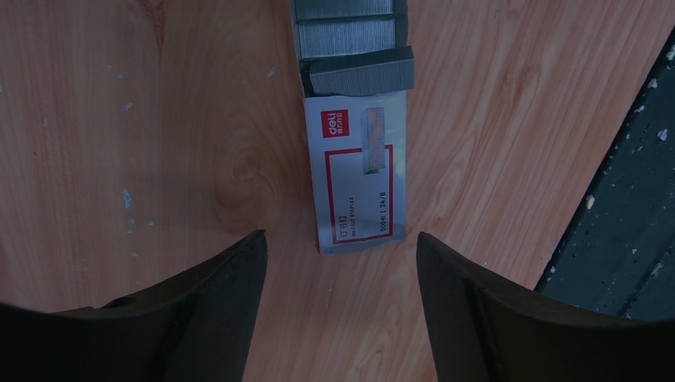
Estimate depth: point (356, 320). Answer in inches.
Around 7.3in
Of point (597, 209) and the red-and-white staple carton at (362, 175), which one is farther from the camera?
Point (597, 209)
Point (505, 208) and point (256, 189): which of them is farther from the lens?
Point (505, 208)
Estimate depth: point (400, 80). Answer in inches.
Around 4.8in
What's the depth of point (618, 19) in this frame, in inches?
Around 5.4in
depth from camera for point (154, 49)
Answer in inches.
Around 4.7in
